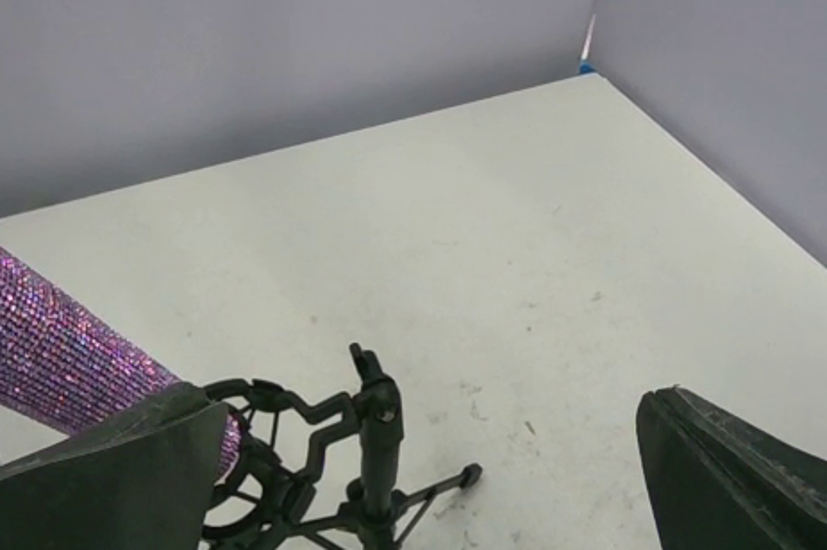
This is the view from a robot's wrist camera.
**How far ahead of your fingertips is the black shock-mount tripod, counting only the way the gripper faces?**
105 millimetres

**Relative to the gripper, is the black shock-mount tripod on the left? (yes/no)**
Yes

